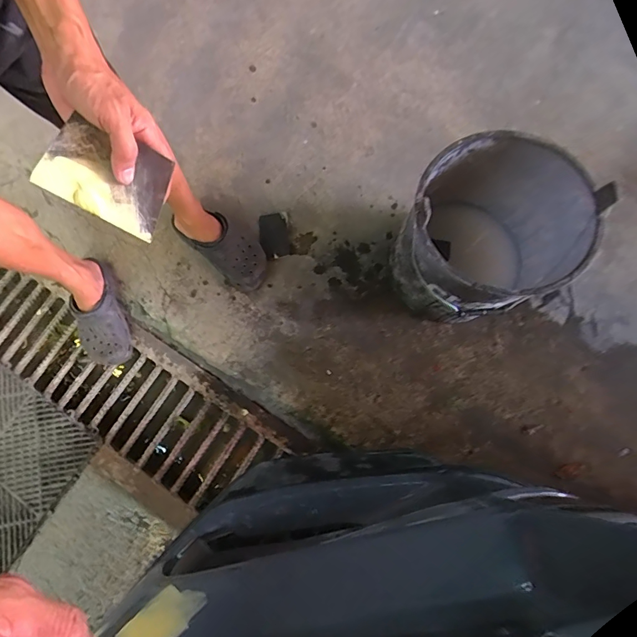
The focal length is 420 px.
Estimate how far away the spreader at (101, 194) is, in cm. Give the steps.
Edges: (50, 144), (164, 203)
Actual size ≈ 12.9 cm
Size in pixels = sqrt((164 - 50)^2 + (203 - 144)^2) = 128 px
Distance from the camera = focal length * actual size / size in pixels = 420 * 12.9 / 128 = 42.3 cm
